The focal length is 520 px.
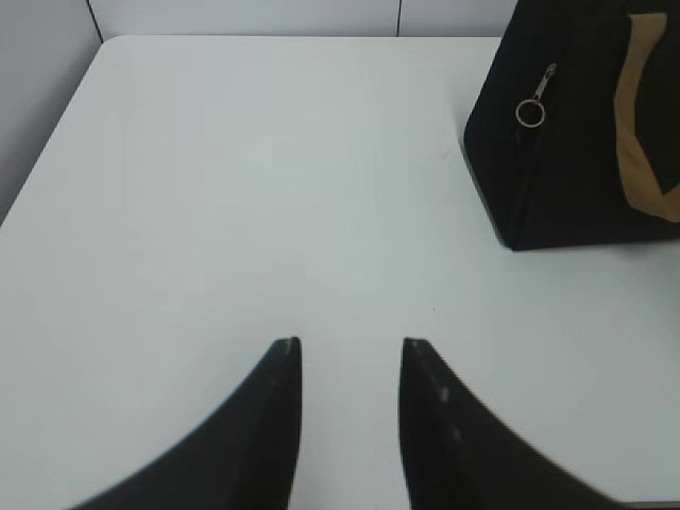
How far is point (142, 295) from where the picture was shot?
412 mm

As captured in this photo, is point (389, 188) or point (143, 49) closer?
point (389, 188)

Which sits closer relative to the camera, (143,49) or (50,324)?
(50,324)

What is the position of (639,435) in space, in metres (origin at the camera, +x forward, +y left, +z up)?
(0.346, -0.196, -0.130)

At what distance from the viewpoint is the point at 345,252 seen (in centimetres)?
44.4

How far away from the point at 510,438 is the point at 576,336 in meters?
0.352

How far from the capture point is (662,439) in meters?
0.345

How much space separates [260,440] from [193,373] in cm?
31.5

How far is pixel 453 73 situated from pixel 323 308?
0.362 meters

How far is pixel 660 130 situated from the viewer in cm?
37.2

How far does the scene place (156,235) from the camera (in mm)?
453

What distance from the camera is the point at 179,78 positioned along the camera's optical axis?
0.612 meters

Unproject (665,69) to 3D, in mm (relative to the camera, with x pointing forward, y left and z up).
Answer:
(350, -216, 112)

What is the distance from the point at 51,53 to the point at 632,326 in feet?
2.032

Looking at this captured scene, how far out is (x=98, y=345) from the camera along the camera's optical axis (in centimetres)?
38.3

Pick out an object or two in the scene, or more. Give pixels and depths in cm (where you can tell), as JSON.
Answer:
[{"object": "bag", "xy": [579, 139], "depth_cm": 37.7}, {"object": "ring", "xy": [533, 101]}]

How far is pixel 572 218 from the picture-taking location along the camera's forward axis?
41.8 cm

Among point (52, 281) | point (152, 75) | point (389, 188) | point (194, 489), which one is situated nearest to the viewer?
point (194, 489)
